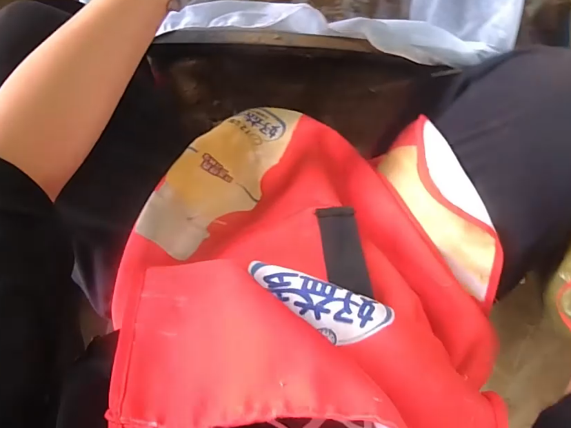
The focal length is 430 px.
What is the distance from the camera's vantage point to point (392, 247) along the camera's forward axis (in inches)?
15.01

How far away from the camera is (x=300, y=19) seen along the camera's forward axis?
1.473 ft

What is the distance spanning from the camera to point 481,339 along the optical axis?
0.360 m

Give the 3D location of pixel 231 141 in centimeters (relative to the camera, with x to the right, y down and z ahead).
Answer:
(-5.8, -7.4, 44.0)

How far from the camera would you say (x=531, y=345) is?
836 millimetres

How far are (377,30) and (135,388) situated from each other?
41.0 centimetres

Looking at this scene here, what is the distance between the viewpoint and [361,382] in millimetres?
177

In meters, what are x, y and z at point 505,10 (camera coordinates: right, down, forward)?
(0.235, -0.227, 0.383)

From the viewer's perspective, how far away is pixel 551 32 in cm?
64.4

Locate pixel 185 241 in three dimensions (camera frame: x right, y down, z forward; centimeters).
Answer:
(-9.1, 2.5, 37.8)

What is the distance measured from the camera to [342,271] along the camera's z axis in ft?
1.059

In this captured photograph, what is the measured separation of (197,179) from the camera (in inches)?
15.44

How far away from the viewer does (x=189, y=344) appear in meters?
0.223
